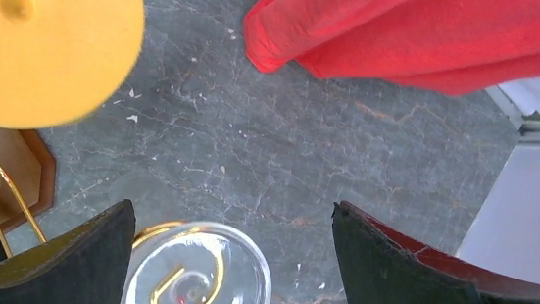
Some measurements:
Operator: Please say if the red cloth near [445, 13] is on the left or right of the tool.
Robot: right
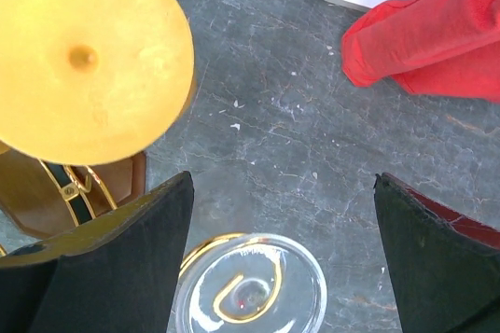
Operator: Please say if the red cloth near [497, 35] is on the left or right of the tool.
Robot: right
